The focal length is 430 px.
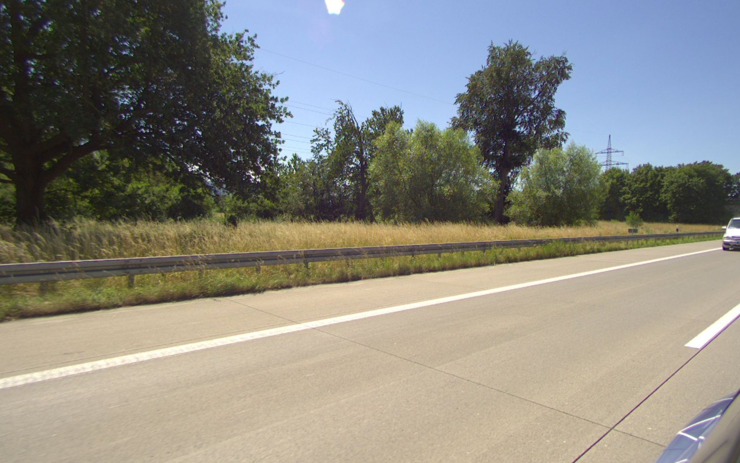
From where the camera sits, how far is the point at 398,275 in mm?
11439

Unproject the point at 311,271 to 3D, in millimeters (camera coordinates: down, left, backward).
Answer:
(943, 1452, -10534)

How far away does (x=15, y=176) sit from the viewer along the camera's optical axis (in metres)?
16.5

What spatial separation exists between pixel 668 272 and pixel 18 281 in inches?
611

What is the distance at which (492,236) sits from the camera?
1909cm

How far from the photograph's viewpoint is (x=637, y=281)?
10.6 metres

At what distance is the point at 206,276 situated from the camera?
847 cm

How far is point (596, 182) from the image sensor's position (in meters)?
39.5

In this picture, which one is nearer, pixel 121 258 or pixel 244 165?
pixel 121 258

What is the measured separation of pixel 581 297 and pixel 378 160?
28.2 metres

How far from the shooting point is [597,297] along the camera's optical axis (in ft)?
28.0

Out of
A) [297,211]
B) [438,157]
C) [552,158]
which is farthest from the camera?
[297,211]

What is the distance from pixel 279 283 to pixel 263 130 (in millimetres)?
9002

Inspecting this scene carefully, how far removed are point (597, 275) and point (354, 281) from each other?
265 inches

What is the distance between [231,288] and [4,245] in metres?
3.77

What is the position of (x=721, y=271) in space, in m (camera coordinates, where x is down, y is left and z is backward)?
(1.11, -10.35, -13.20)

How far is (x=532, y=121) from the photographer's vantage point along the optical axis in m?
51.7

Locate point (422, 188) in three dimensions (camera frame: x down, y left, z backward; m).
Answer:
(-3.25, -4.10, -33.56)

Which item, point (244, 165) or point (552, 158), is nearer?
point (244, 165)

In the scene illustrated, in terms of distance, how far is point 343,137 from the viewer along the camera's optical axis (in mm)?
43976

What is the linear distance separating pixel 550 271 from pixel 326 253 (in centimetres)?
663

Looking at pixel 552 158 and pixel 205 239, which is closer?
pixel 205 239

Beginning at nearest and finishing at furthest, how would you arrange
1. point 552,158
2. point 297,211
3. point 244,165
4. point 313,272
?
point 313,272 < point 244,165 < point 552,158 < point 297,211
